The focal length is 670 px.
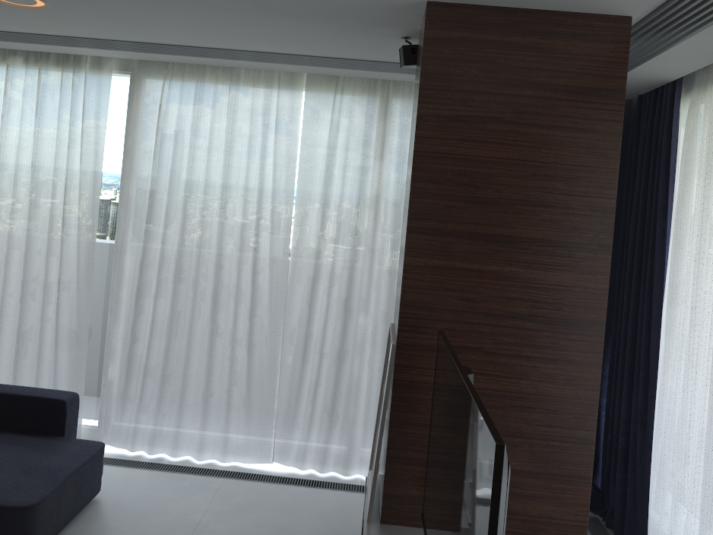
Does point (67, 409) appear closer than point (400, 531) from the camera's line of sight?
No

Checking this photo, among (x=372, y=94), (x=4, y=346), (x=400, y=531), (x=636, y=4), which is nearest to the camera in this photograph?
(x=636, y=4)

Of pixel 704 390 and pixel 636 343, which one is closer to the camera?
pixel 704 390

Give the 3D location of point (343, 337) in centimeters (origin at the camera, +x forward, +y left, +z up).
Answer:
(433, 9, -44)

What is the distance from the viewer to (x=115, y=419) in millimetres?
4464

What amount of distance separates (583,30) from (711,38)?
623mm

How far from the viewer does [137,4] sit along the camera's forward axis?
295 cm

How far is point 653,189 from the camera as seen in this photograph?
3.76m

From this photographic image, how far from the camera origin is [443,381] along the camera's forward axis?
2277 millimetres

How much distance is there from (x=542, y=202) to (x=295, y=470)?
2687mm

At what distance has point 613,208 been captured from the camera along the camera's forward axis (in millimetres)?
2588

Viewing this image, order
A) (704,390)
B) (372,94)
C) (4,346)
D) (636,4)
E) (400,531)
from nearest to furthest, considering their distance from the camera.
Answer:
(636,4), (400,531), (704,390), (372,94), (4,346)

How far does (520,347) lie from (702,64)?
1707 mm

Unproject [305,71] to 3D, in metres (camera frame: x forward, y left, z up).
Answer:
(4.12, 0.32, 1.23)

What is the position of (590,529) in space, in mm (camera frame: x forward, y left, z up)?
(4036, -1342, -1495)

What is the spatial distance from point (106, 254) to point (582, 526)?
131 inches

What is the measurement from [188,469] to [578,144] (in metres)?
3.11

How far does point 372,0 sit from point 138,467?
3185 millimetres

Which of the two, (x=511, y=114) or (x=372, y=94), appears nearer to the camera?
(x=511, y=114)

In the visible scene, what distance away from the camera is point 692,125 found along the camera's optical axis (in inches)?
136

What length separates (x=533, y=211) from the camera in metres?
2.60

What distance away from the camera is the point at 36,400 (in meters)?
3.85

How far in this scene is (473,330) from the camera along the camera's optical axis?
2.65 meters
